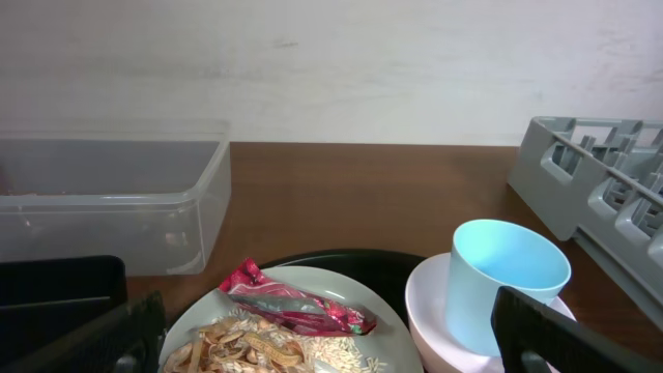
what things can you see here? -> clear plastic bin, black container, plate with rice and food scraps, red wrapper, light blue cup, pinkish dish, grey rack, gripper fingers
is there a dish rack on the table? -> yes, a grey one
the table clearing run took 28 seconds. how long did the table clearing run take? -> 28 seconds
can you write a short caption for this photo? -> a robot gripper reaches over a wooden table with food scraps on a plate, a cup and some containers.
Let me know whether point (x=88, y=333) is farther from the camera than 5in. (Y/N) -> N
